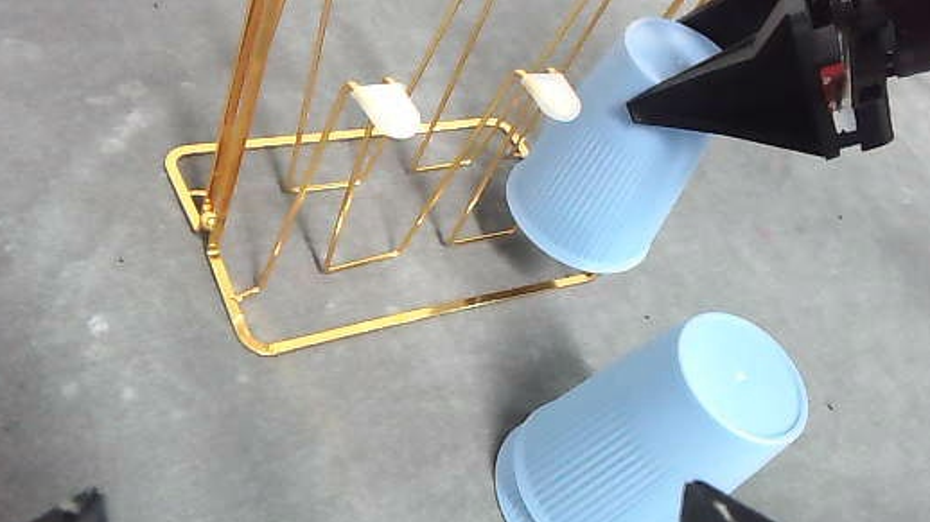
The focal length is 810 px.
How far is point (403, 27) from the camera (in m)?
0.561
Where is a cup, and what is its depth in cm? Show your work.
Location: (591, 196)
Edge pixels: (553, 257), (685, 27)
Size in the image = √((685 - 553)² + (257 - 27)²) = 265 px
Actual size ≈ 12.3 cm
Distance = focal length × actual size / size in the image = 810 × 12.3 / 265 = 37.6 cm
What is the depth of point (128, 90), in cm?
44.6
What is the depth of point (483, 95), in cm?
55.3
